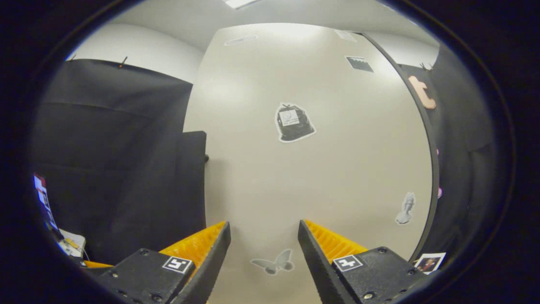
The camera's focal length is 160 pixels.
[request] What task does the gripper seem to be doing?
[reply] It seems to be getting ready to pick up or sort the flat picture cutouts on a pale surface.
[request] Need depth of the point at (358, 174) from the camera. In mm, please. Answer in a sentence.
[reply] Along the camera's viewing axis, the point at (358, 174) is 146 millimetres out.
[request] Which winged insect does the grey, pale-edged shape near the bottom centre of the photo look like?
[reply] Butterfly
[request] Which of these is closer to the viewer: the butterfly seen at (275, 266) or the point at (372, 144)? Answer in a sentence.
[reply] In the comparison between the butterfly seen at (275, 266) and the point at (372, 144), the closer to the camera is the butterfly seen at (275, 266).
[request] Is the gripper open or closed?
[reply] The gripper is open.
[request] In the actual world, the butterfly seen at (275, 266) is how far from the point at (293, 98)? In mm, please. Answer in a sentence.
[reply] Measured in 3D, the distance from the butterfly seen at (275, 266) to the point at (293, 98) is 218 millimetres.
